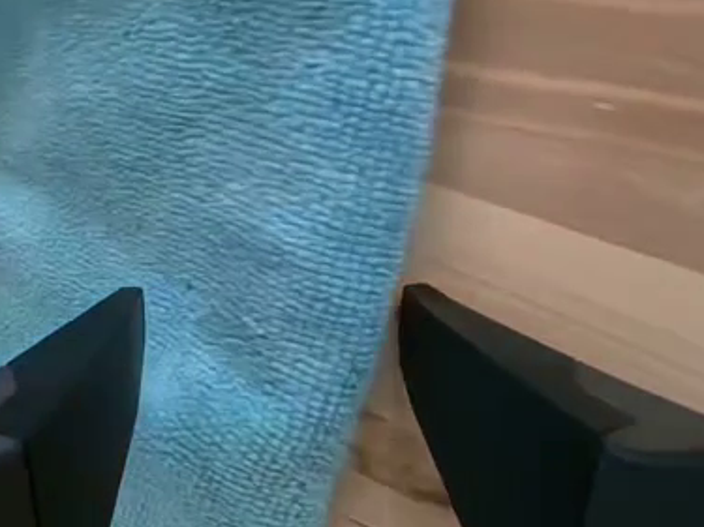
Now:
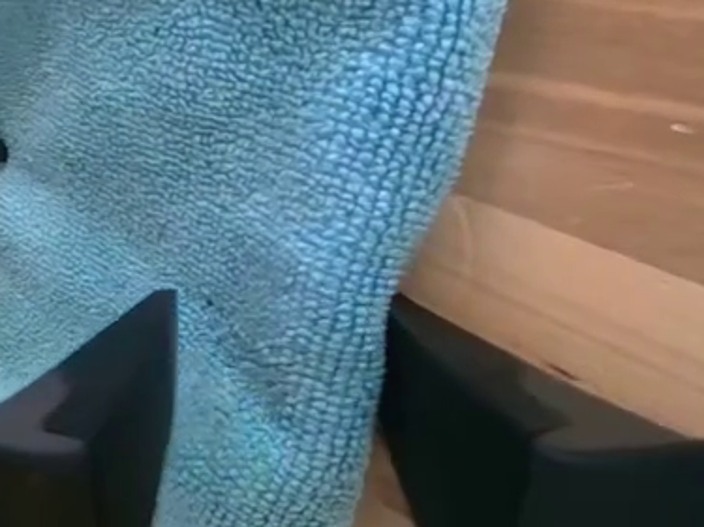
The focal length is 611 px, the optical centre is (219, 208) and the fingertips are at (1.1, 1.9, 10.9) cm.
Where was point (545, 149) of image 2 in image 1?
[485, 131]
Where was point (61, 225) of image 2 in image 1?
[43, 223]
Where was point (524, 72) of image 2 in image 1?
[464, 60]
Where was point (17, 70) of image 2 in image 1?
out of view
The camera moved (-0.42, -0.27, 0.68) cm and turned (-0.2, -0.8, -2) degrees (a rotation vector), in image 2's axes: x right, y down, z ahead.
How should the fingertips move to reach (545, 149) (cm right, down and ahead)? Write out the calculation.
In image 1: (485, 131)
Lens distortion: small
Corrected for the turn = (485, 131) rotated by (0.2, 0.8, 2) degrees = (498, 138)
Shift in x = 498 - 545 = -47 px
Pixels from centre = 498 - 219 = 279 px
Depth = (focal length · move right - pixels from centre · move ahead) / shift = (611 · (-0.42) - 279 · 0.68) / (-47) = (-256.62 - 189.72) / (-47) = -446.34 / (-47) = 9.5 cm
Right of the camera = (x - centre x) · depth / focal length = (545 - 219) · 9.5 / 611 = 5.1 cm
Down from the camera = (y - centre y) · depth / focal length = (149 - 208) · 9.5 / 611 = -0.9 cm
Offset = (right, down, depth) - fingertips = (5.1, -0.9, 9.5) - (1.1, 1.9, 10.9) = (4.0, -2.8, -1.4) cm
Between the fingers? no
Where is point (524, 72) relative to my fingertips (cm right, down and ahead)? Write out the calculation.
In image 1: (464, 60)
Lens distortion: small
Corrected for the turn = (464, 60) rotated by (0.2, 0.8, 2) degrees = (479, 66)
Shift in x = 479 - 524 = -45 px
Pixels from centre = 479 - 219 = 260 px
Depth = (focal length · move right - pixels from centre · move ahead) / shift = (611 · (-0.42) - 260 · 0.68) / (-45) = (-256.62 - 176.8) / (-45) = -433.42 / (-45) = 9.6 cm
Right of the camera = (x - centre x) · depth / focal length = (524 - 219) · 9.6 / 611 = 4.8 cm
Down from the camera = (y - centre y) · depth / focal length = (72 - 208) · 9.6 / 611 = -2.1 cm
Offset = (right, down, depth) - fingertips = (4.8, -2.1, 9.6) - (1.1, 1.9, 10.9) = (3.7, -4.0, -1.3) cm
Between the fingers? no
